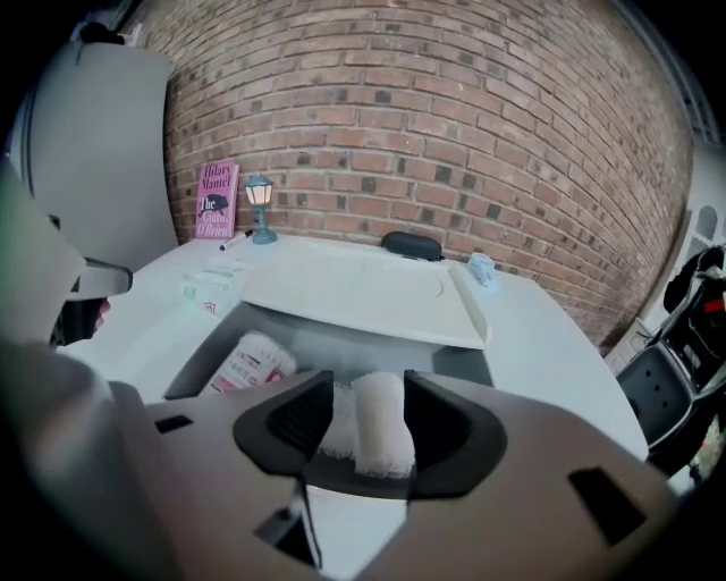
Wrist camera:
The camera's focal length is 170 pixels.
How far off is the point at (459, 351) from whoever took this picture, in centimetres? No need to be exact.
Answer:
Roughly 16 centimetres.
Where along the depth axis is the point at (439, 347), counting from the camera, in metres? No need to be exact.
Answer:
About 0.18 metres from the camera.
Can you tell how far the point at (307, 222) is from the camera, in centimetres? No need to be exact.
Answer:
Close to 50 centimetres.
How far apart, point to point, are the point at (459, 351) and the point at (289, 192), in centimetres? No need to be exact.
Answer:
Estimated: 56 centimetres.
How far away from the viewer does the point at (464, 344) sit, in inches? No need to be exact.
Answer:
It's roughly 5 inches from the lens.
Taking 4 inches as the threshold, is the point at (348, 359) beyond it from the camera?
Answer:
Yes
